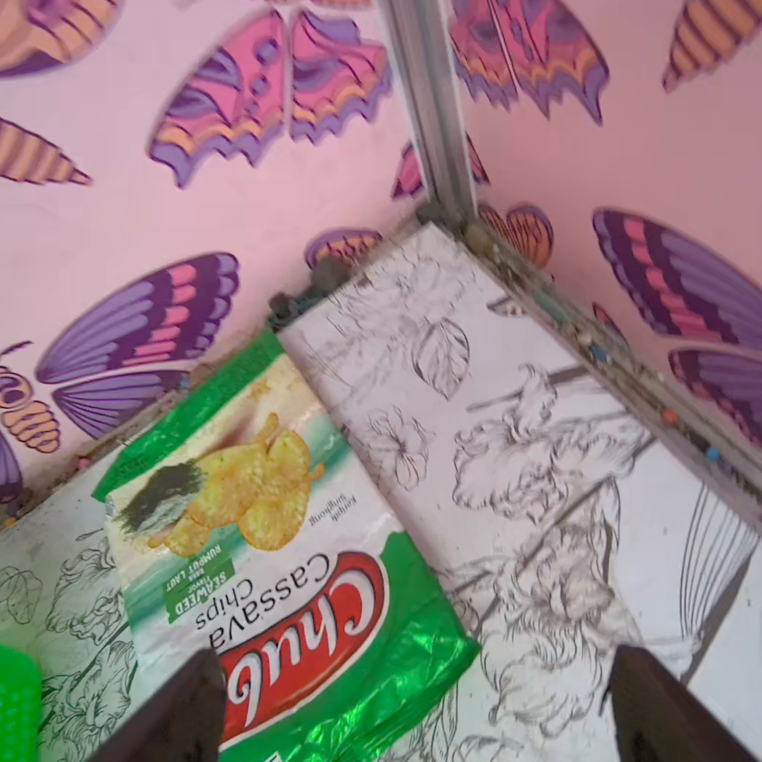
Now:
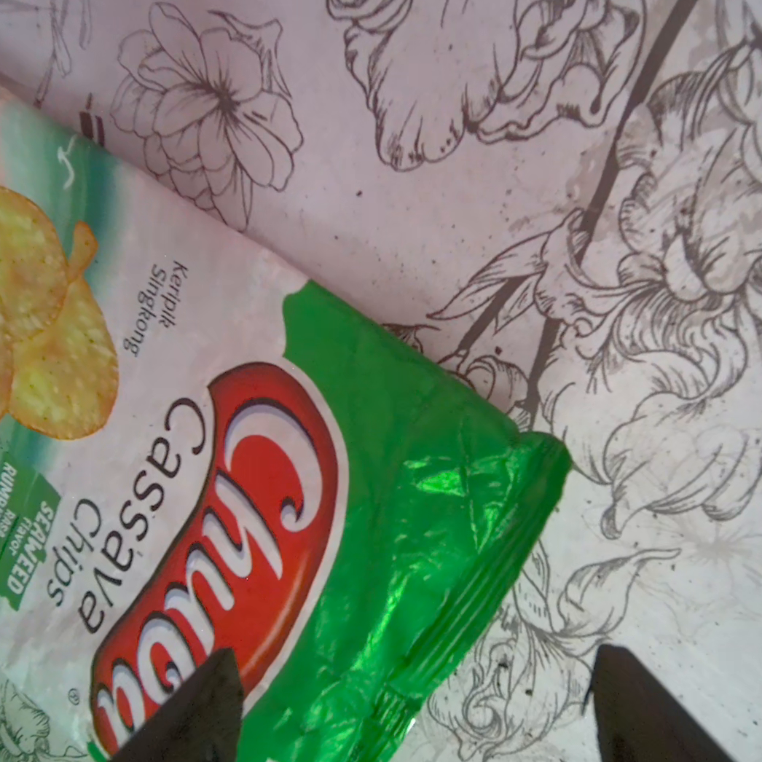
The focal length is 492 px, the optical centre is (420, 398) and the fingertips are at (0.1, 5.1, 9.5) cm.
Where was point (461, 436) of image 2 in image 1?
[440, 621]
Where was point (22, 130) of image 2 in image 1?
[322, 422]
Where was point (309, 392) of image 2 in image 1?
[383, 575]
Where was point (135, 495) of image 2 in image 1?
[275, 588]
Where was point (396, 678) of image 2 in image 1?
[357, 743]
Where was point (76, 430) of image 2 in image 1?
[263, 545]
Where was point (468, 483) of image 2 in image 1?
[434, 646]
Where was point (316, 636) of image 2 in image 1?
[334, 691]
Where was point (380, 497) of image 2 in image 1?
[394, 633]
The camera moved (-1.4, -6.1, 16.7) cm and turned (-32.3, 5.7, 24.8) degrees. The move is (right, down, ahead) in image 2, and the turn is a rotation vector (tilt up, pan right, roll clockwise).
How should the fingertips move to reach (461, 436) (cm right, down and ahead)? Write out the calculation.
Same point in image 1: (440, 621)
Lens distortion: small, but non-square pixels can throw off triangulation
Depth by eye: about 12.3 cm
Right of the camera = (x - centre x) * depth / focal length = (461 - 420) * 12.3 / 492 = 1.0 cm
Down from the camera = (y - centre y) * depth / focal length = (436 - 398) * 12.3 / 492 = 1.0 cm
Offset = (right, down, depth) - fingertips = (1.0, 1.0, 12.3) - (0.1, 5.1, 9.5) = (0.9, -4.1, 2.8) cm
Between the fingers? no
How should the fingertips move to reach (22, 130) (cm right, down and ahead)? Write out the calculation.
Same point in image 1: (322, 422)
Lens distortion: small
With the camera's turn undone = (322, 422) rotated by (32.3, -5.7, -24.8) degrees = (212, 187)
Shift in x = 212 - 22 = 190 px
Pixels from centre = 212 - 420 = -208 px
Depth = (focal length * move right - pixels from centre * move ahead) / shift = (492 * (-1.4) - (-208) * 16.7) / 190 = (-688.8 - (-3473.6)) / 190 = 2784.8 / 190 = 14.7 cm
Right of the camera: about -11.9 cm
Down from the camera: about -7.5 cm
Offset = (right, down, depth) - fingertips = (-11.9, -7.5, 14.7) - (0.1, 5.1, 9.5) = (-12.0, -12.6, 5.2) cm
Between the fingers? no
